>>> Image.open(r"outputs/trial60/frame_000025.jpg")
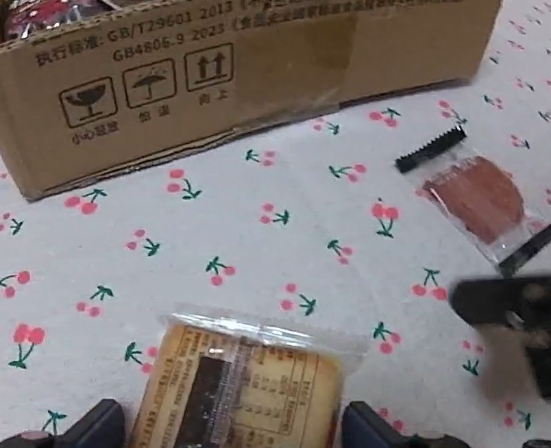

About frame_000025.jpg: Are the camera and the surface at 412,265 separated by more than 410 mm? No.
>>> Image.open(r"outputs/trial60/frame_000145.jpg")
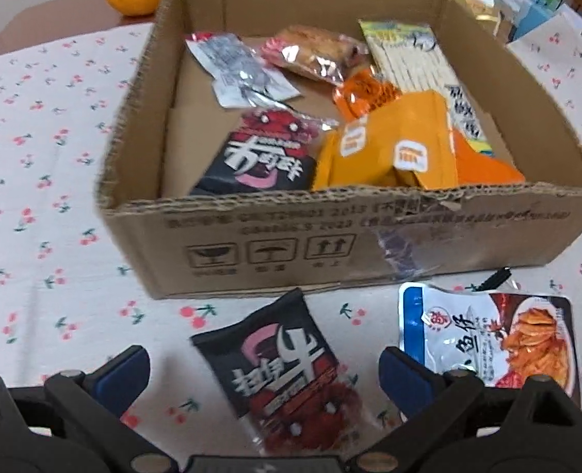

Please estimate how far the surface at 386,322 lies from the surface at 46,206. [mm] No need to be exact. About 220 mm.
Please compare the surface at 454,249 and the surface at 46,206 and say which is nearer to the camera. The surface at 454,249.
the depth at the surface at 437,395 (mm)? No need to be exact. About 92 mm.
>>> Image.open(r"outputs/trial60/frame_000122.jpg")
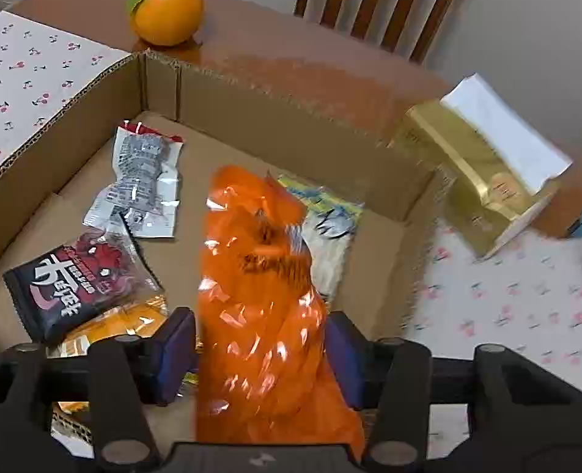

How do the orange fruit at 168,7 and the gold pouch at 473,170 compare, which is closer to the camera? The gold pouch.
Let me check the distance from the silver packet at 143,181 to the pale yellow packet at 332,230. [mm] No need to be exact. About 137 mm.
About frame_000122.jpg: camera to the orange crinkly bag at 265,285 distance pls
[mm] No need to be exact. About 139 mm.
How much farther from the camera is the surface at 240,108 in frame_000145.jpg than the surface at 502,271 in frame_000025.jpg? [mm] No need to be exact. 37 mm.
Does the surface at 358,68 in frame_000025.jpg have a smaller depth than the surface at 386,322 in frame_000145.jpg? No.
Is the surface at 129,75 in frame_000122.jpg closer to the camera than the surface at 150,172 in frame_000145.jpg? No.
